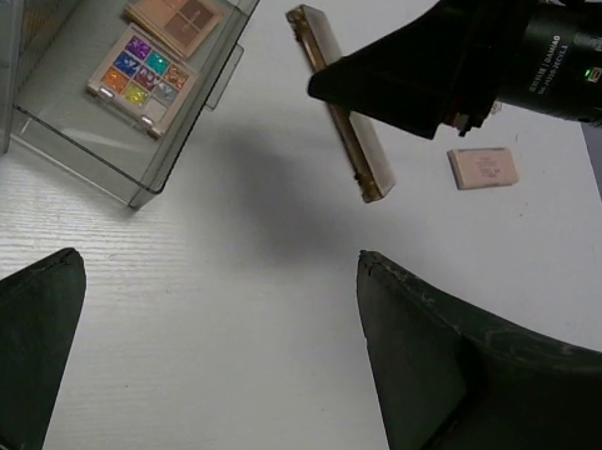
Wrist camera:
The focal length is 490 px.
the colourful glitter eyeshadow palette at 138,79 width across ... 7 centimetres.
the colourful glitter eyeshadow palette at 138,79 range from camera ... 40 centimetres.
